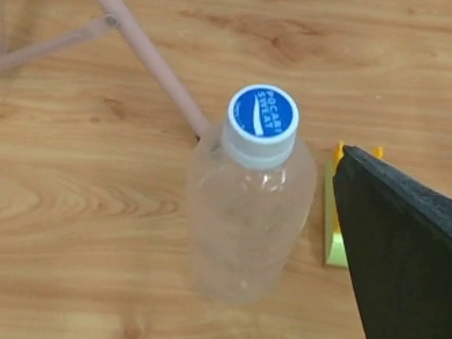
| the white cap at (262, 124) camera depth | 0.239 m |
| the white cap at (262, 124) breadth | 0.028 m |
